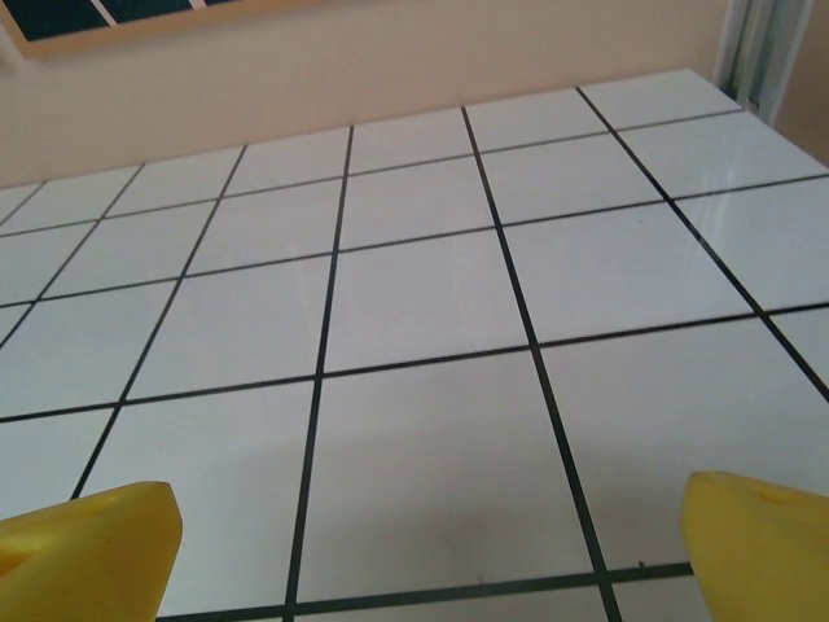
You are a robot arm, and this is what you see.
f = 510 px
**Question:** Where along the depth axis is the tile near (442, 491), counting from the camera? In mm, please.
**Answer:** 187 millimetres

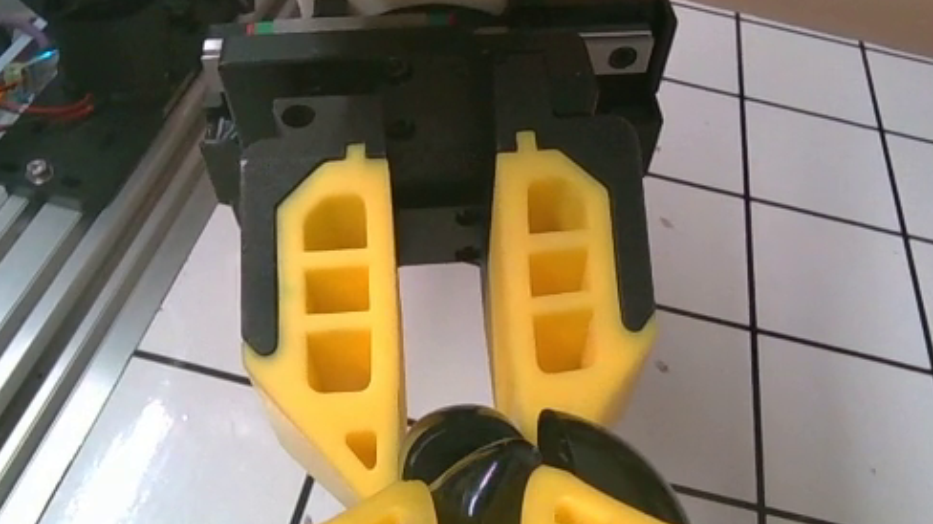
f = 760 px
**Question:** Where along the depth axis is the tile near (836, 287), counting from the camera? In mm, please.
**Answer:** 431 millimetres

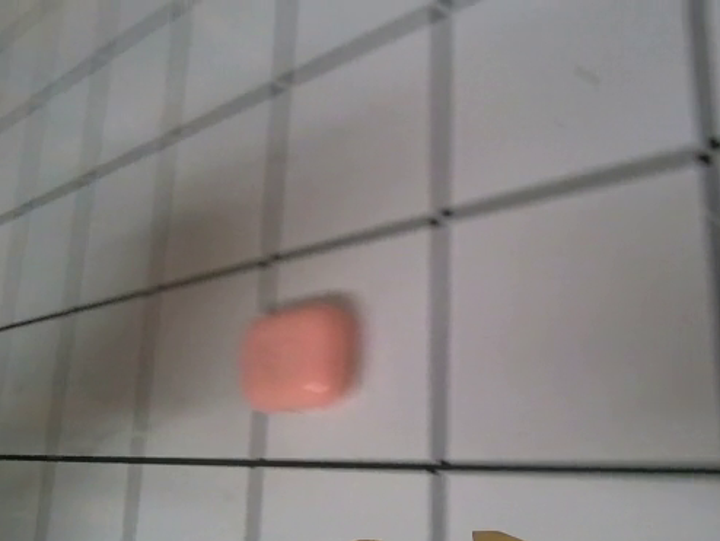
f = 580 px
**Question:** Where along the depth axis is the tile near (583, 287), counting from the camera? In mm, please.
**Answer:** 197 millimetres

